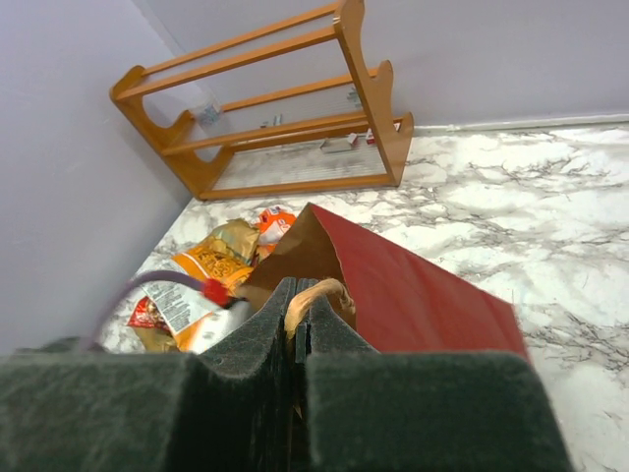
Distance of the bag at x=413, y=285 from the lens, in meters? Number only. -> 0.233
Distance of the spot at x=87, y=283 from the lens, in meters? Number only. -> 0.812
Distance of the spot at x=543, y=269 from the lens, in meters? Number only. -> 0.494
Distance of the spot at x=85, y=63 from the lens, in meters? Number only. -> 0.762
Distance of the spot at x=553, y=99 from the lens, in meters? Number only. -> 0.641
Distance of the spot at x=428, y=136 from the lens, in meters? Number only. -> 0.760
